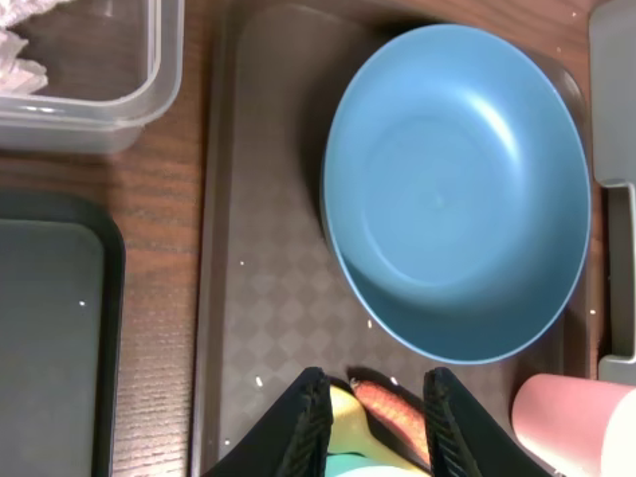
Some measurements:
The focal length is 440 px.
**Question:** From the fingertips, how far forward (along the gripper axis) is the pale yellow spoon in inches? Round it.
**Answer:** 4 inches

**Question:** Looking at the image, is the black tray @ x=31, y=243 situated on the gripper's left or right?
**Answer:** Left

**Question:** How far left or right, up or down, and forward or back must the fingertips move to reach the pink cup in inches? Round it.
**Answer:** 5 inches to the right, 6 inches down, 4 inches forward

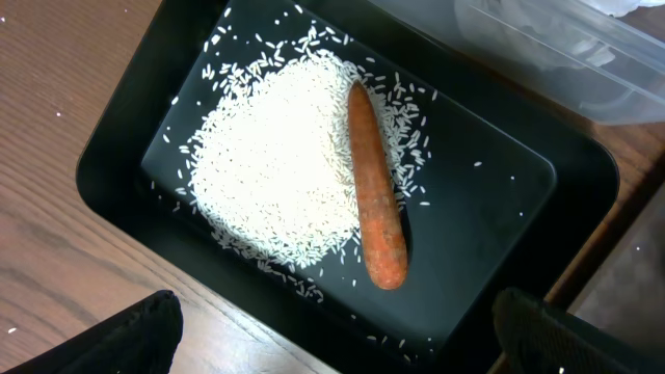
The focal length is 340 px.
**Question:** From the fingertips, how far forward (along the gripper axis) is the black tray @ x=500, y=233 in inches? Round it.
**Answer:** 5 inches

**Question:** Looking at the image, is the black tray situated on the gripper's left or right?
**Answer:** Right

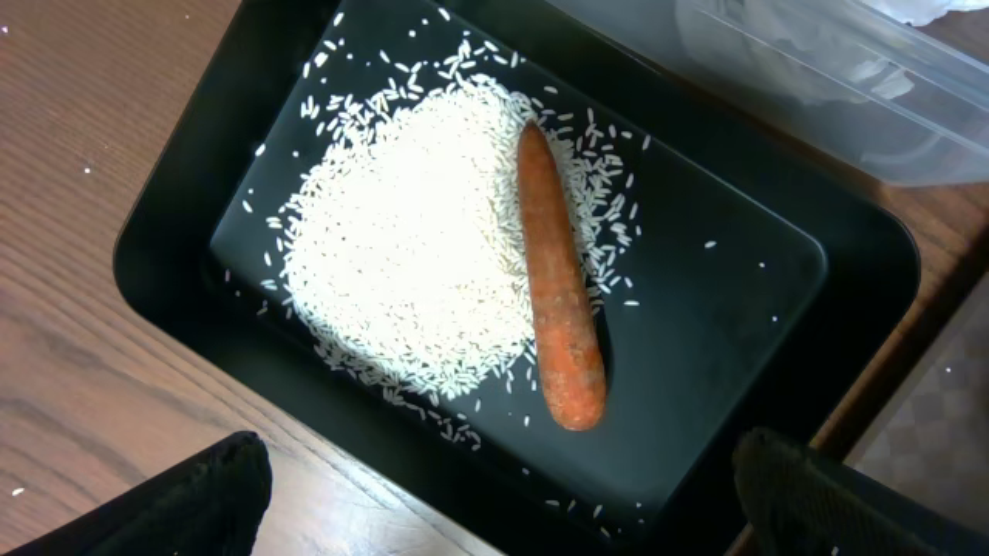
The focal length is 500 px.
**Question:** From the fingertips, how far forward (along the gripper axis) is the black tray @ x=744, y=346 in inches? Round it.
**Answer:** 5 inches

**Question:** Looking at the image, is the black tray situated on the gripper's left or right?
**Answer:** Right

